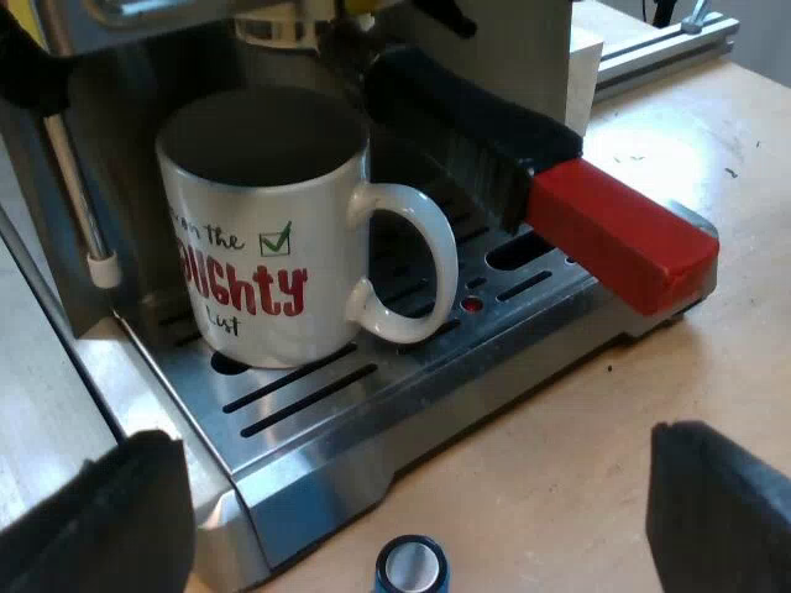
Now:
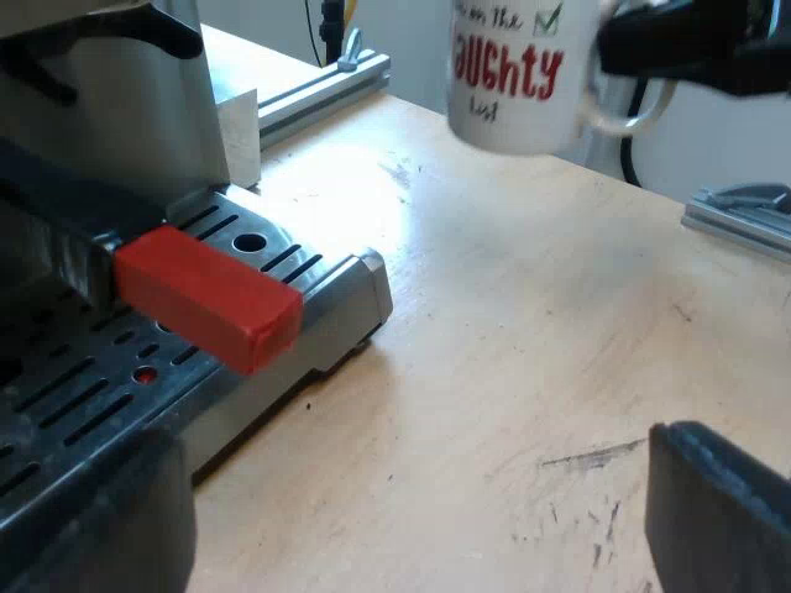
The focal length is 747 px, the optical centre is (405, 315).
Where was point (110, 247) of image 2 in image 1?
[532, 171]
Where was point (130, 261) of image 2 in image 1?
[547, 187]
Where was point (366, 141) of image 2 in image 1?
[700, 108]
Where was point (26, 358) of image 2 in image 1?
[372, 271]
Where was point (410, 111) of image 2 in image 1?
[754, 81]
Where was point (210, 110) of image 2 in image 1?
[565, 58]
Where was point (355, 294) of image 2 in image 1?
hidden
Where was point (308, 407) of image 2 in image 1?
[609, 369]
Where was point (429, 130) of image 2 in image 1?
[773, 104]
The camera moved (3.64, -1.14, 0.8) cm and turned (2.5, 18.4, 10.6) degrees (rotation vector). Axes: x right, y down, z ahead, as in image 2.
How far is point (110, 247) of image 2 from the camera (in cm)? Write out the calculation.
Same point in image 1: (532, 171)
Lens distortion: small
Corrected for the turn = (532, 171) rotated by (-2.5, -18.4, -10.6) degrees = (266, 206)
Disparity in x = 266 - 110 = 156 px
Pixels from centre = 266 - 405 = -139 px
Depth = (focal length · move right - pixels from centre · move ahead) / disparity = (747 · 3.64 - (-139) · 0.8) / 156 = (2719.08 - (-111.2)) / 156 = 2830.28 / 156 = 18.1 cm
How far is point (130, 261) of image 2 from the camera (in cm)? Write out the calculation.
Same point in image 1: (547, 187)
Lens distortion: small
Corrected for the turn = (547, 187) rotated by (-2.5, -18.4, -10.6) degrees = (283, 219)
Disparity in x = 283 - 130 = 153 px
Pixels from centre = 283 - 405 = -122 px
Depth = (focal length · move right - pixels from centre · move ahead) / disparity = (747 · 3.64 - (-122) · 0.8) / 153 = (2719.08 - (-97.6)) / 153 = 2816.68 / 153 = 18.4 cm
